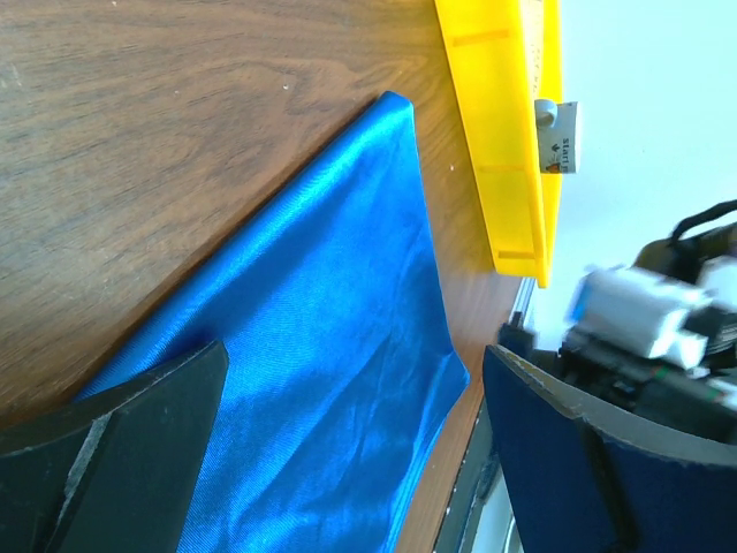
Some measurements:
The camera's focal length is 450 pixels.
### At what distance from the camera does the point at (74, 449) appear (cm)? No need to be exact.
7 centimeters

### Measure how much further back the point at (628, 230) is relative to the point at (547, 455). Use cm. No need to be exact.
66 centimeters

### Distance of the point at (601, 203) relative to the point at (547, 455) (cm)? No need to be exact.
75 centimeters

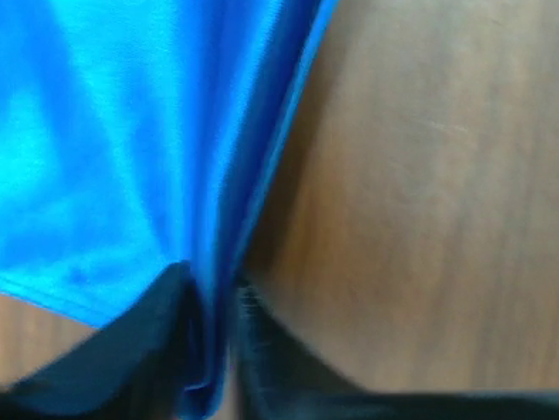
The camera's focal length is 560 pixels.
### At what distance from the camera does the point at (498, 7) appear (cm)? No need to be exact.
13 centimeters

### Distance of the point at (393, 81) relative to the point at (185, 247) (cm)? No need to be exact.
7 centimeters

